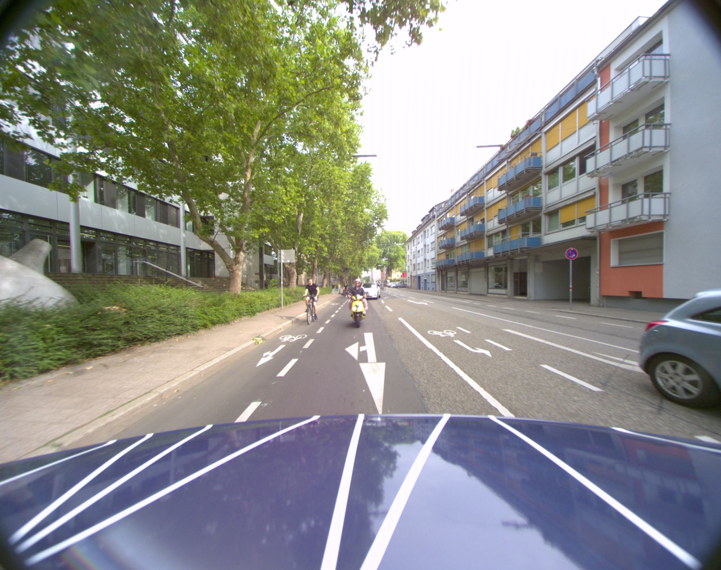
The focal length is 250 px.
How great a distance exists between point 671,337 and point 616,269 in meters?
12.8

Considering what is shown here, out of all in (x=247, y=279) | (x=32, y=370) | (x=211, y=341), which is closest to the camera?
(x=32, y=370)

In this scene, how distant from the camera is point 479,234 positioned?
26.4 m

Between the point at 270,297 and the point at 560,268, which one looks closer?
the point at 270,297

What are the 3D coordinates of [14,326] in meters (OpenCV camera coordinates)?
(-5.07, 0.57, 3.70)

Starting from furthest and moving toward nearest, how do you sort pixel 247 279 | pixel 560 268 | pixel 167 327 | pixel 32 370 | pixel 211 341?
1. pixel 247 279
2. pixel 560 268
3. pixel 211 341
4. pixel 167 327
5. pixel 32 370

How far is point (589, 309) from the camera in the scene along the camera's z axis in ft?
42.3

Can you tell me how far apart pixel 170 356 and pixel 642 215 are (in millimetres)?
16844

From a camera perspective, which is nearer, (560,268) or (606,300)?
(606,300)

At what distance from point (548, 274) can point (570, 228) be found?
4582 mm

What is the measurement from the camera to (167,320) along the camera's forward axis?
6348 mm

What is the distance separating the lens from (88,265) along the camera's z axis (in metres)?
17.2

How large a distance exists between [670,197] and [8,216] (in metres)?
34.0

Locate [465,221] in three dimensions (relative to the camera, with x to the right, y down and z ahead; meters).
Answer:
(12.46, -7.91, 30.40)

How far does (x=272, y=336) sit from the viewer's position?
823 cm

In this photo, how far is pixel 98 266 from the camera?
17.3 metres

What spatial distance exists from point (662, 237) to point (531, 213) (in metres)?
8.31

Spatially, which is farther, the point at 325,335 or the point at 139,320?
the point at 325,335

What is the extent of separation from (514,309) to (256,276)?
27.4m

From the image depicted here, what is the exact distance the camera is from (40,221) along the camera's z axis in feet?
54.6

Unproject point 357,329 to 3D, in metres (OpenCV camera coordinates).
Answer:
(-0.15, 1.45, 8.69)

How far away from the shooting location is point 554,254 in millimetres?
17137

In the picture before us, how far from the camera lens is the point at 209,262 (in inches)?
1179
